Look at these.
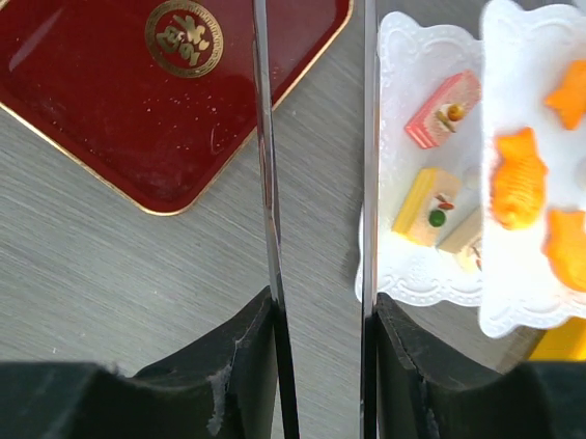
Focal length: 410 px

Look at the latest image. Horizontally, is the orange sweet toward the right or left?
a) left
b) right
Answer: b
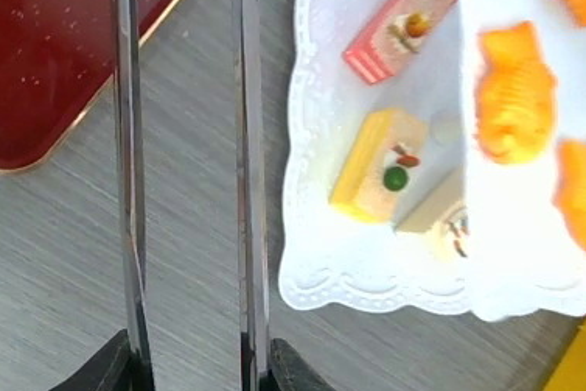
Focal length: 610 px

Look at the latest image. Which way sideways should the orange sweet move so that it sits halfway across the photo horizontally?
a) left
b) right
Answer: a
